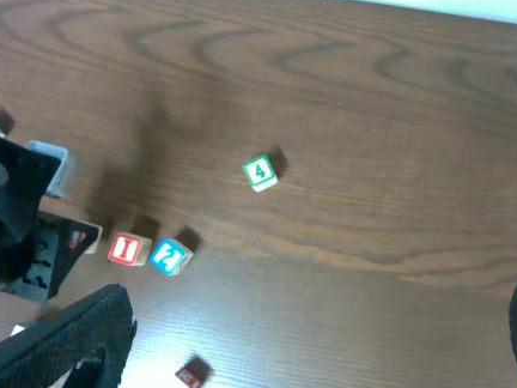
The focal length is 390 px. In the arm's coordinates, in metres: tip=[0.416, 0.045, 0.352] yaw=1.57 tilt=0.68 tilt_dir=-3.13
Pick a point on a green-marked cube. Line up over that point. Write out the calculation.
Green-marked cube: at (261, 174)
Where the gripper would land: (319, 280)
Error right in the image ≈ -0.066 m
Error up in the image ≈ 0.117 m
Image right, in the arm's axes = (cos(yaw), sin(yaw)) = (cos(1.57), sin(1.57)) = (0.001, 1.000)
Image up, in the arm's axes = (-sin(yaw), cos(yaw)) = (-1.000, 0.001)
Move = error right × image right + error up × image up = -0.066 × (0.001, 1.000) + 0.117 × (-1.000, 0.001) = (-0.117, -0.066) m
Goal = tip + move = (0.416, 0.045) + (-0.117, -0.066) = (0.299, -0.021) m
Distance to move = √((-0.117)² + (-0.066)²) = 0.134 m
Already lined up (within 0.02 m)? 0.134 ≥ 0.02, so no
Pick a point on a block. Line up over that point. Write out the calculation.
Block: at (170, 256)
Where the gripper would land: (319, 280)
Error right in the image ≈ -0.162 m
Error up in the image ≈ 0.024 m
Image right, in the arm's axes = (cos(yaw), sin(yaw)) = (cos(1.57), sin(1.57)) = (0.001, 1.000)
Image up, in the arm's axes = (-sin(yaw), cos(yaw)) = (-1.000, 0.001)
Move = error right × image right + error up × image up = -0.162 × (0.001, 1.000) + 0.024 × (-1.000, 0.001) = (-0.024, -0.162) m
Goal = tip + move = (0.416, 0.045) + (-0.024, -0.162) = (0.392, -0.117) m
Distance to move = √((-0.024)² + (-0.162)²) = 0.164 m
Already lined up (within 0.02 m)? 0.164 ≥ 0.02, so no
